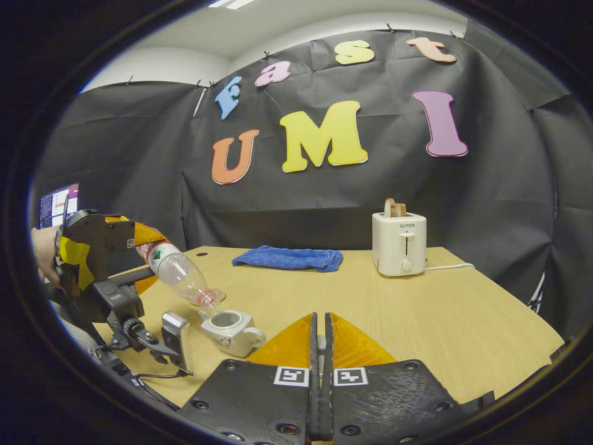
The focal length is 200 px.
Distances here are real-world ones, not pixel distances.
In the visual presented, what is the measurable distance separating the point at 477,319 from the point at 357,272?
13.53 inches

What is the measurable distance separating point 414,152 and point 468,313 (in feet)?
1.827

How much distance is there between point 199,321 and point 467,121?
0.952 metres

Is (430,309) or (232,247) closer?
(430,309)

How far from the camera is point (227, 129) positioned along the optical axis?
3.317ft

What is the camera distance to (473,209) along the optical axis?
1.486 feet

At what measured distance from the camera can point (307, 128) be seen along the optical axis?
747 mm

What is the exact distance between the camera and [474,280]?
0.967 feet

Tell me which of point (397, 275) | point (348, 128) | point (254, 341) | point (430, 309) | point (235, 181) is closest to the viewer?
point (254, 341)

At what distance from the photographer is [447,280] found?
1.120 feet

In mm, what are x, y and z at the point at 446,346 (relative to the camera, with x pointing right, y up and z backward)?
(187, -186, -149)

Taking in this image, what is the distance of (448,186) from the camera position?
49.2 centimetres

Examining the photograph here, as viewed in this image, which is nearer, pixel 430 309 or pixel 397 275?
pixel 430 309

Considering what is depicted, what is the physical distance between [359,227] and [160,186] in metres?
1.214

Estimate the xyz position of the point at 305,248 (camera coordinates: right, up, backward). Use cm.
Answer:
(3.5, -11.7, -78.6)

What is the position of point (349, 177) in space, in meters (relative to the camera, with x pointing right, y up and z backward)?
(0.188, 0.184, -0.672)

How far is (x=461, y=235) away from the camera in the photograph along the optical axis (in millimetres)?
495

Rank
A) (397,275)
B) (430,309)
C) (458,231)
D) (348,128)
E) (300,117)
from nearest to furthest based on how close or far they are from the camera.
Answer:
1. (430,309)
2. (397,275)
3. (458,231)
4. (348,128)
5. (300,117)

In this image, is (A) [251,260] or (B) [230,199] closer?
(A) [251,260]

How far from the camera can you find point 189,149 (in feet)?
3.816

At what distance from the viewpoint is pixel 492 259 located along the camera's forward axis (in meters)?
0.418

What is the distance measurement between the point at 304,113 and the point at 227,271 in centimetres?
77.7

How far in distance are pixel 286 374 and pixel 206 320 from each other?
202 millimetres
